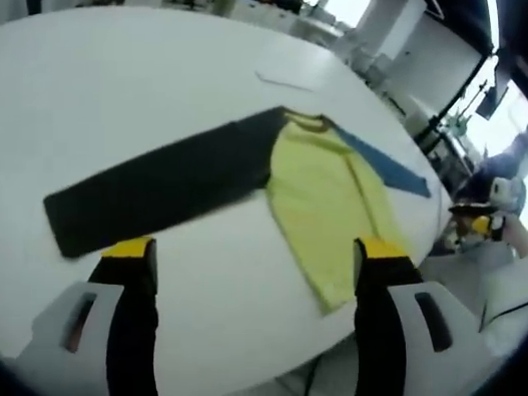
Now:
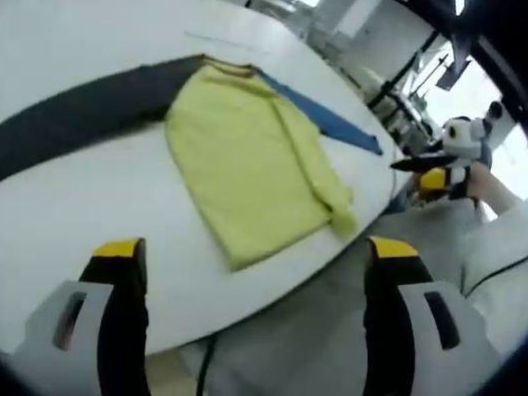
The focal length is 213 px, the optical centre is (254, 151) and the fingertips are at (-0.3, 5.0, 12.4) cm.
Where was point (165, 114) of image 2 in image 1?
[265, 181]
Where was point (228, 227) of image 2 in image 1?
[322, 279]
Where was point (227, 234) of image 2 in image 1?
[322, 285]
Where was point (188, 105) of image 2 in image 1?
[281, 168]
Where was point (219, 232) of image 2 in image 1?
[317, 284]
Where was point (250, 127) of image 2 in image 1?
[332, 188]
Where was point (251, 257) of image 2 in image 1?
[339, 302]
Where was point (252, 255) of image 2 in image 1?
[340, 300]
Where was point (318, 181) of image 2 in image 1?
[384, 235]
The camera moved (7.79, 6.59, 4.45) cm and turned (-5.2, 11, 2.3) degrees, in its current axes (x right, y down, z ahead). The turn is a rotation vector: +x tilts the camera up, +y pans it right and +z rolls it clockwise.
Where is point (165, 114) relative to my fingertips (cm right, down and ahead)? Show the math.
Same point in image 1: (265, 181)
Lens distortion: too large to triangulate
Depth ≈ 26.7 cm
Right of the camera ≈ -12.0 cm
Down from the camera ≈ -4.9 cm
From the fingertips = (right, down, depth) - fingertips = (-12.0, -4.9, 26.7) - (-0.3, 5.0, 12.4) = (-11.7, -9.9, 14.3) cm
If I closed now, would that point be between the fingertips? no
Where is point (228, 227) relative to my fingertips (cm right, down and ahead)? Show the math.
Same point in image 1: (322, 279)
Lens distortion: too large to triangulate
Depth ≈ 21.2 cm
Right of the camera ≈ -2.7 cm
Down from the camera ≈ 8.0 cm
From the fingertips = (right, down, depth) - fingertips = (-2.7, 8.0, 21.2) - (-0.3, 5.0, 12.4) = (-2.4, 3.0, 8.8) cm
If I closed now, would that point be between the fingertips? no
